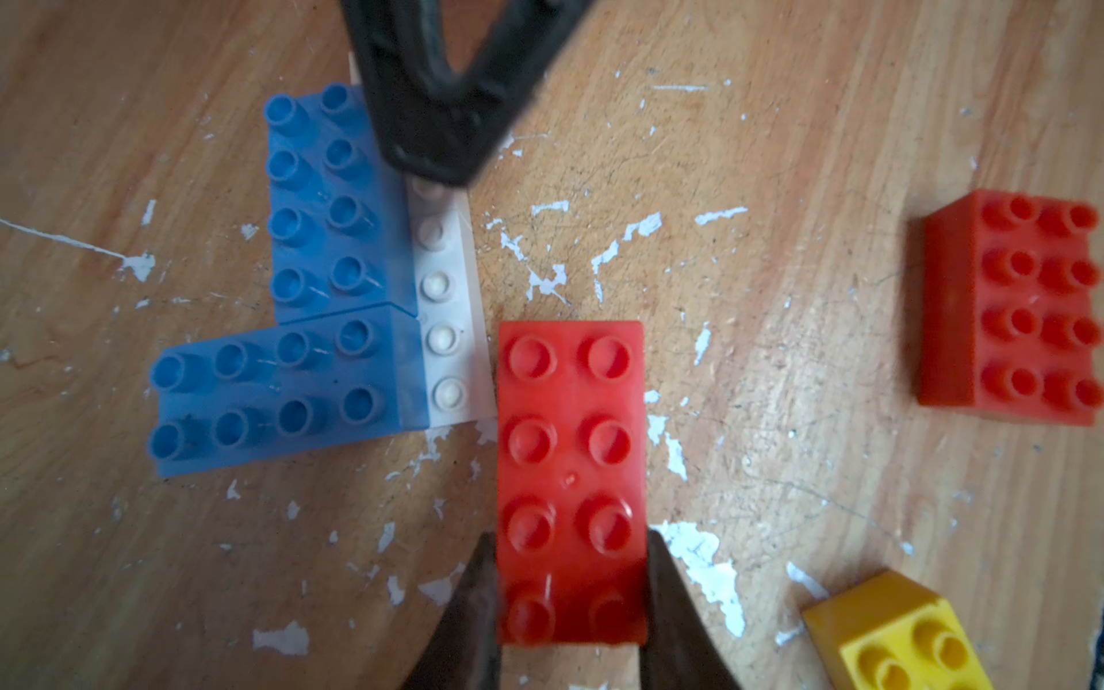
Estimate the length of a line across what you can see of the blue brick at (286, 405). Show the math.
True size ≈ 3.0 cm
Opposite edges: (272, 328), (295, 452)
Apparent size = √((295 - 272)² + (452 - 328)²) = 126 px
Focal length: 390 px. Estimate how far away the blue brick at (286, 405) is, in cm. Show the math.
Distance = focal length · true size / apparent size = 390 · 3.0 / 126 = 9.3 cm
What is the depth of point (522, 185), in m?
0.144
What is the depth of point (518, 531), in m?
0.082
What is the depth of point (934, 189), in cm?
13.6
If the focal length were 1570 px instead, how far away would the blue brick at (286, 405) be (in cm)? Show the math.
Distance = focal length · true size / apparent size = 1570 · 3.0 / 126 = 37.4 cm
